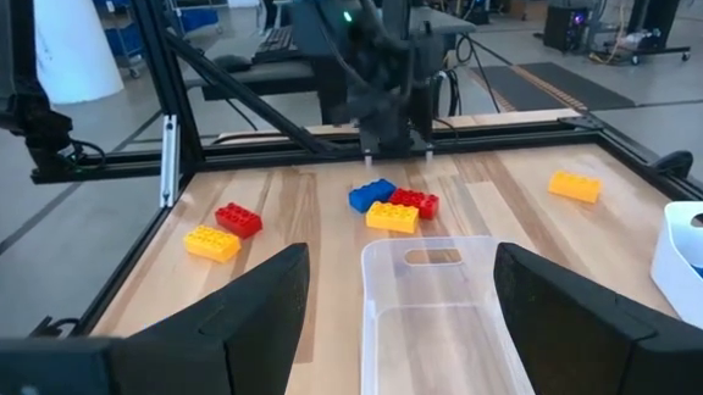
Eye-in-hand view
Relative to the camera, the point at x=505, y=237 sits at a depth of 495 mm.
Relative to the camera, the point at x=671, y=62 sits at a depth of 4242 mm.
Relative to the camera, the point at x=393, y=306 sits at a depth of 413 mm.
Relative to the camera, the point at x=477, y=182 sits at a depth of 615 mm.
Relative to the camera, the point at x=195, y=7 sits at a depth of 4929 mm.
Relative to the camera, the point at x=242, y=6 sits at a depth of 5013 mm.
